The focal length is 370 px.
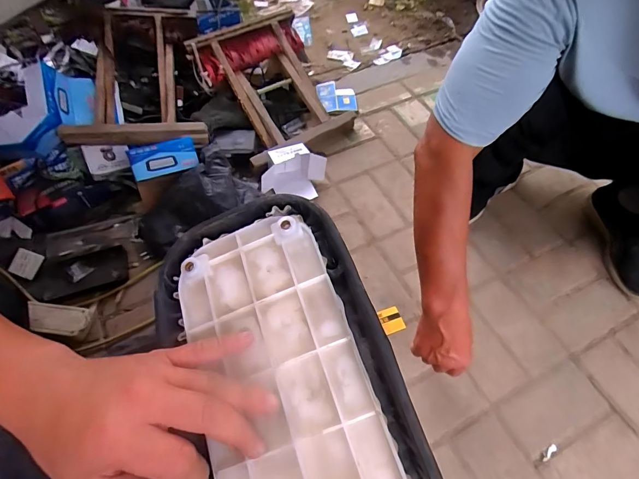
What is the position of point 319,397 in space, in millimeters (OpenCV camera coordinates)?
(0, 108, 252)

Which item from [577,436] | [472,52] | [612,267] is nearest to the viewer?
[472,52]

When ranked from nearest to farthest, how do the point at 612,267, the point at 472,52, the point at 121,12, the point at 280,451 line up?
the point at 280,451 < the point at 472,52 < the point at 612,267 < the point at 121,12

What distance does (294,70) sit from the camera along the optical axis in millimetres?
1047

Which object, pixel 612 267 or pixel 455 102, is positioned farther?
pixel 612 267

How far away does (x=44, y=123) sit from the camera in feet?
2.67

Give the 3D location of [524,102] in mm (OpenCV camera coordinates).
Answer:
(276, -184, 497)

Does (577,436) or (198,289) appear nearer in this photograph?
(198,289)

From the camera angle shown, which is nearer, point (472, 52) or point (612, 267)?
point (472, 52)

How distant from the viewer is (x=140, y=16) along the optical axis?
1.01m

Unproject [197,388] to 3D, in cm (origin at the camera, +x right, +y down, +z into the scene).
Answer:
(-7.7, 9.5, 23.5)

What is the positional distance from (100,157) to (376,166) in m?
0.70

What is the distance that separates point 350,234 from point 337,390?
24.46 inches

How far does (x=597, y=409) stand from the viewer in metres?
0.65

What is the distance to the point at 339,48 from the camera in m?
1.40

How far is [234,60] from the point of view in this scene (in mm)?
1015

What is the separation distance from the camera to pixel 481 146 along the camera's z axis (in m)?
0.52

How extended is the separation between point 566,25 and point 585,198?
2.006ft

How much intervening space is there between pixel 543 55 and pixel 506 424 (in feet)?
1.91

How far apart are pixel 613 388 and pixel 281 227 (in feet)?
2.40

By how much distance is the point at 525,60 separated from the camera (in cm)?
47.4

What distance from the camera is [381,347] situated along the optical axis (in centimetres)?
25.0

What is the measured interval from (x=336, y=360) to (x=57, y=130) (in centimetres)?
88.9
